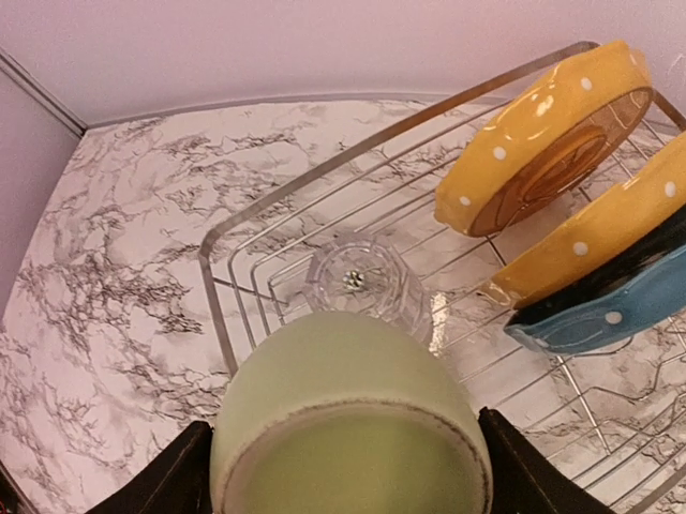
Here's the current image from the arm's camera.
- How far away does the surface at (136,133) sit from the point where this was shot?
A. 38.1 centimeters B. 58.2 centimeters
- B
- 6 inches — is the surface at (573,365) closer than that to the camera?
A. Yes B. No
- B
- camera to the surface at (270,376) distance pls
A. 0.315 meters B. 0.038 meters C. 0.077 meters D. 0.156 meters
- C
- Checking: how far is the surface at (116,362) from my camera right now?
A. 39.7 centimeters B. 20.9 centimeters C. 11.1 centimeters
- A
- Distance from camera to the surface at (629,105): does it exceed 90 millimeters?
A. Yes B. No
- A
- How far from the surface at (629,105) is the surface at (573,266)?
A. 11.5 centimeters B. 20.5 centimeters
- A
